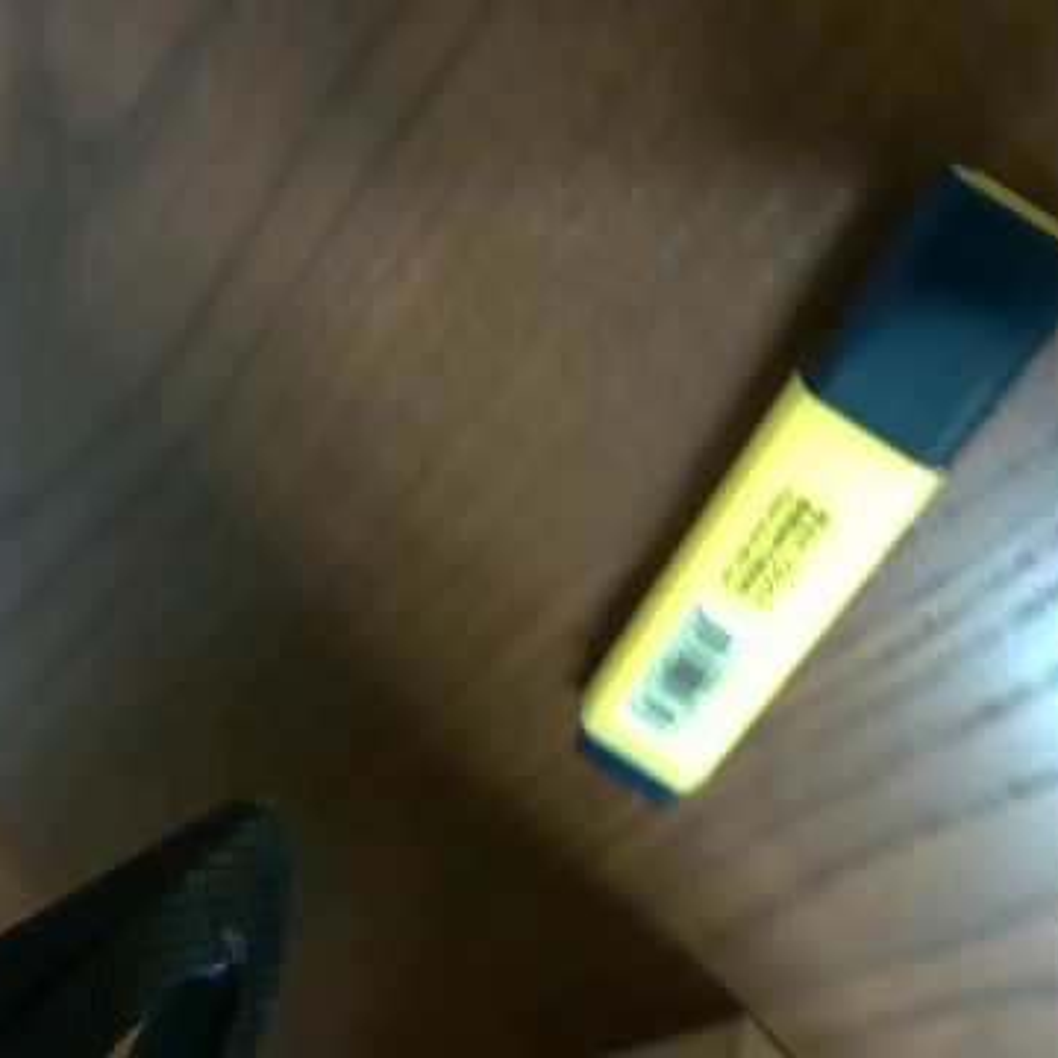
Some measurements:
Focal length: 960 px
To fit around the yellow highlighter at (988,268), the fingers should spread 0.025 m.
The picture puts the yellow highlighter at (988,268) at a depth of 0.116 m.
